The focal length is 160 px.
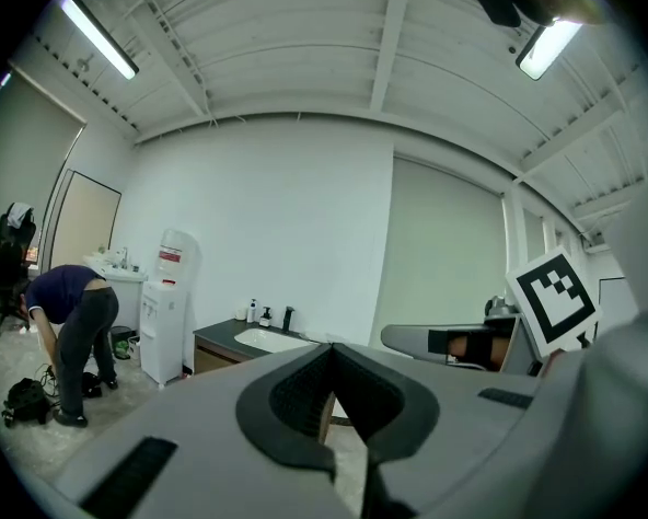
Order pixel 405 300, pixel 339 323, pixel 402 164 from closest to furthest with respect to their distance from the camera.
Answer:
pixel 339 323, pixel 405 300, pixel 402 164

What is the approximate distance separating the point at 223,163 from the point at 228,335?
1507 millimetres

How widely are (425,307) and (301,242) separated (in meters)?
1.124

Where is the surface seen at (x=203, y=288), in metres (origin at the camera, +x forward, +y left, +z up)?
(1.191, 0.997, -0.232)

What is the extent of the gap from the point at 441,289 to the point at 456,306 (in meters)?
0.231

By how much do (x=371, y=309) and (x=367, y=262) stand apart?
1.084 ft

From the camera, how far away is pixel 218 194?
1.297 meters

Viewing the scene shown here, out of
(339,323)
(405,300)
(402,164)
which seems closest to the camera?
(339,323)

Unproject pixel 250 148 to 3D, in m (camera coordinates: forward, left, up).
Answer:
(1.343, 0.708, 1.054)

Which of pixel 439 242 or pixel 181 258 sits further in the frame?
pixel 439 242

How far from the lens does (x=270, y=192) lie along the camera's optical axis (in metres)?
1.256

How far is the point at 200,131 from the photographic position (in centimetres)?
146.1

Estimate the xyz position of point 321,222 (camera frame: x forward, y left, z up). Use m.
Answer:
(1.192, 0.021, 0.268)

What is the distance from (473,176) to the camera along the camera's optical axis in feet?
4.160

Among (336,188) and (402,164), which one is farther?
(402,164)

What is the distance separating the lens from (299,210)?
1.216 metres

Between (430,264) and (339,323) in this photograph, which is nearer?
(339,323)

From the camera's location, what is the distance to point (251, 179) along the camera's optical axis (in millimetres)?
1289

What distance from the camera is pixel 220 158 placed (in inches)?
53.48

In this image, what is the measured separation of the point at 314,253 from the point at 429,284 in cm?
98.0

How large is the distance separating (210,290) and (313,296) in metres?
0.842

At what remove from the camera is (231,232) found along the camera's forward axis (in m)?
1.234

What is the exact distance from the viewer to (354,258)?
44.89 inches
